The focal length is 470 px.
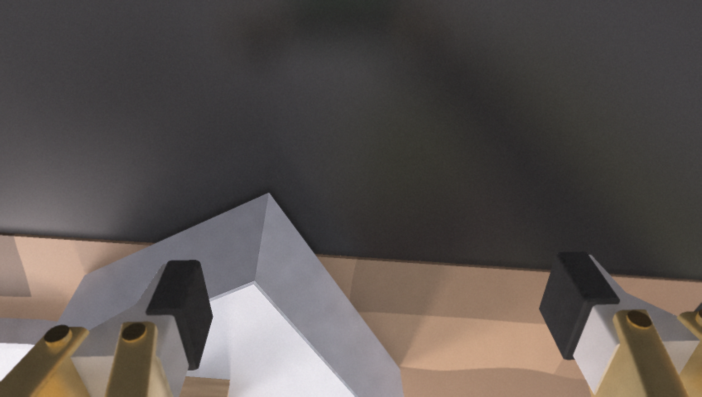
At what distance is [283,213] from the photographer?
8.57 inches

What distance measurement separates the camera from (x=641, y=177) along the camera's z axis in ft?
0.722

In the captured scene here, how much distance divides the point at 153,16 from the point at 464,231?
0.545ft

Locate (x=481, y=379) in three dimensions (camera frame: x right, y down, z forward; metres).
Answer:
(0.086, 0.120, 0.309)

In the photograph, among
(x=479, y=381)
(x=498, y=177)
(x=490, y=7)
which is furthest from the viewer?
(x=479, y=381)

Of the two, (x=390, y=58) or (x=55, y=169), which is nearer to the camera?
(x=390, y=58)

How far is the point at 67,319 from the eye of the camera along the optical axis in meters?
0.209

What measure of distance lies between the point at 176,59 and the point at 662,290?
28.0cm

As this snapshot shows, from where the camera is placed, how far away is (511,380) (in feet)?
1.022

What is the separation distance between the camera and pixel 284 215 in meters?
0.218

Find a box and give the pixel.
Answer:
(256, 308)

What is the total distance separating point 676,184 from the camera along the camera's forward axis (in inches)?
8.79

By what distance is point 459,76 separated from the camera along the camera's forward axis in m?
0.186

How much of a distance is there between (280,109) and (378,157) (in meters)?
0.048

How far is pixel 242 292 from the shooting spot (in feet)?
0.555

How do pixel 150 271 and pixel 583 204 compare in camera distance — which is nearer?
pixel 150 271

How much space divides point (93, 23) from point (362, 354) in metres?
0.189

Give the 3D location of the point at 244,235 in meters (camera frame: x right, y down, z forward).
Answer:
(-0.044, 0.015, 0.193)
